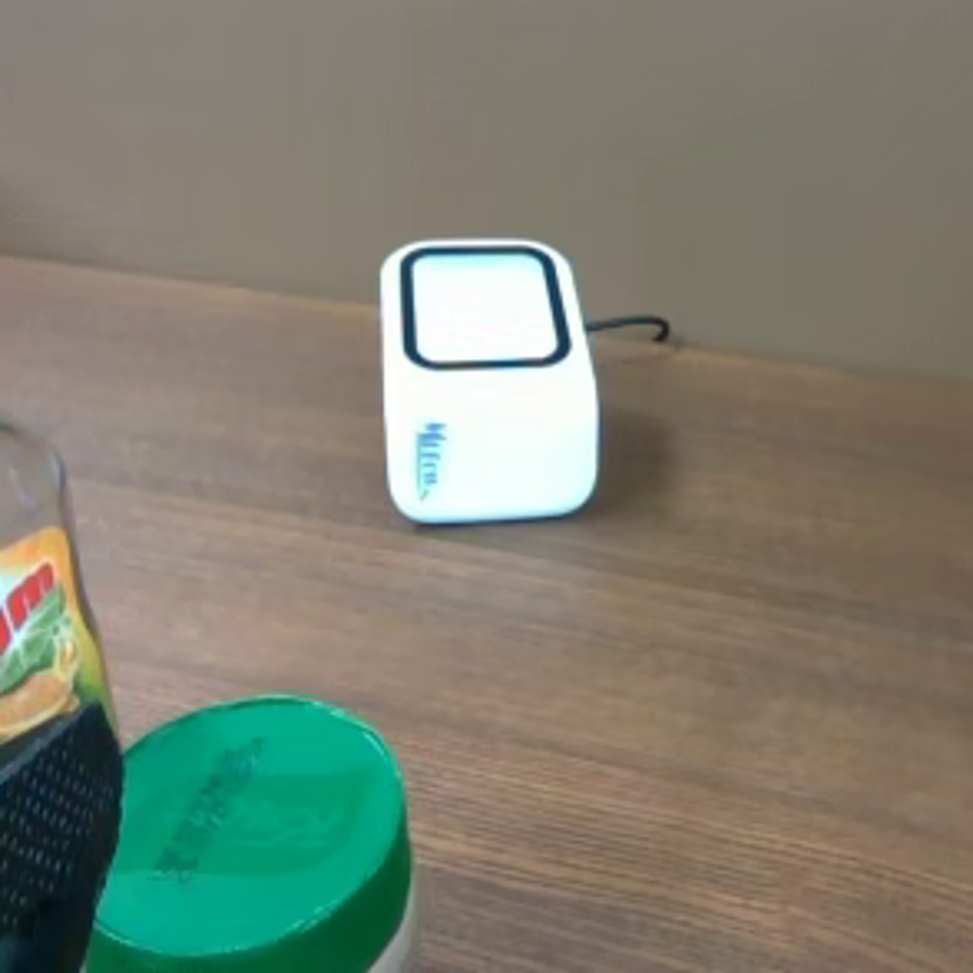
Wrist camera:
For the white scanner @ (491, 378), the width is 87 mm.
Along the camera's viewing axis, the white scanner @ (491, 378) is 448 mm out.
